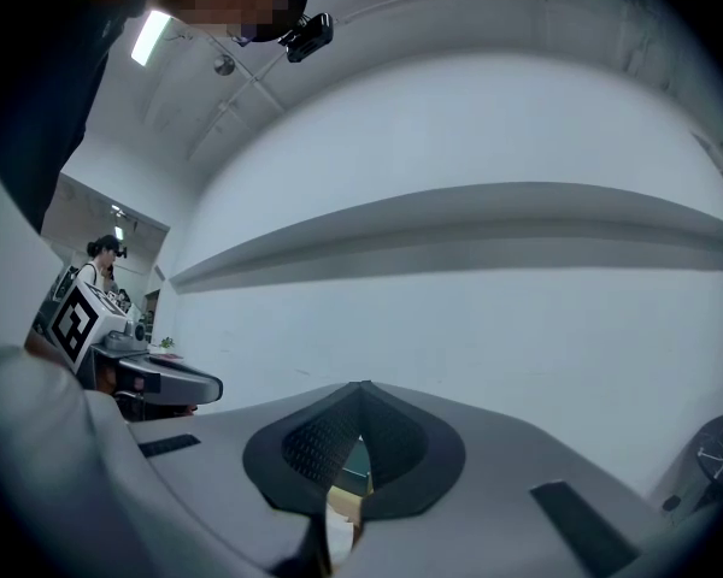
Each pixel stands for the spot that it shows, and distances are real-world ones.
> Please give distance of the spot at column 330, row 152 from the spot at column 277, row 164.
Approx. 37.0 centimetres.
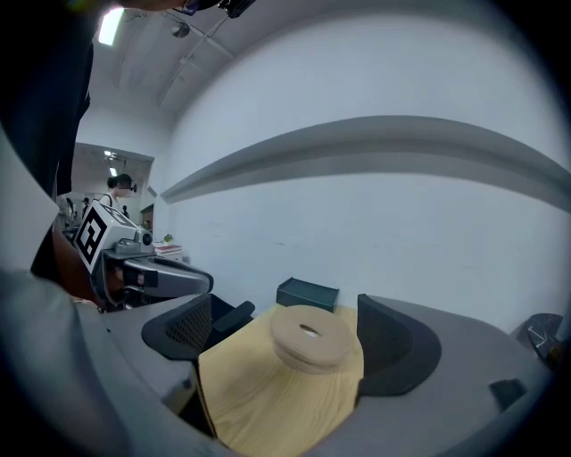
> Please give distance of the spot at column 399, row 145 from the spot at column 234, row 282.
Approx. 122.2 centimetres.
